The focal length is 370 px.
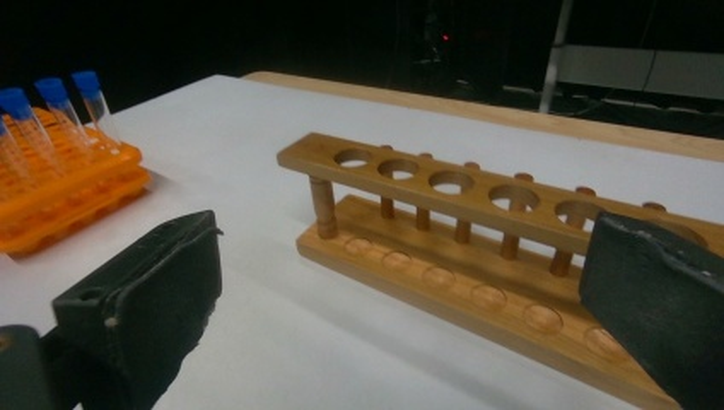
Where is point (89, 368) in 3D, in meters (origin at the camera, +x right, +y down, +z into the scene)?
(-0.042, 0.025, 0.056)

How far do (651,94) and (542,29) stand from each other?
59.8 centimetres

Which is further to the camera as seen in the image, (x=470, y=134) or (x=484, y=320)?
(x=470, y=134)

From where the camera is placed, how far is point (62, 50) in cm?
92.4

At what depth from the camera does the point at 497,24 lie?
1.608 m

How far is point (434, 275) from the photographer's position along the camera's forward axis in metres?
0.230

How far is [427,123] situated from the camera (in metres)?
0.443

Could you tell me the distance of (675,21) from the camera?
4.671ft

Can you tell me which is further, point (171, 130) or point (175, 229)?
point (171, 130)

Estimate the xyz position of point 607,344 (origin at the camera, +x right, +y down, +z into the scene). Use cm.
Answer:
(12.4, 7.0, 18.5)

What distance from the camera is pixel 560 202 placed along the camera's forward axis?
0.545 feet

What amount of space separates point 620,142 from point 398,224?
1.010 ft

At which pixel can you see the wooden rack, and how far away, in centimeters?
(478, 248), 24.7 centimeters

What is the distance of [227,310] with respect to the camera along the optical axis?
0.240 meters

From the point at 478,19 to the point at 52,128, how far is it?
73.33 inches

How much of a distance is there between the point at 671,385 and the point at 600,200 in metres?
0.118

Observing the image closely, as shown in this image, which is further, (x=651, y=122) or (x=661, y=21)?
(x=651, y=122)

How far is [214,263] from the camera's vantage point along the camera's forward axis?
0.080 metres
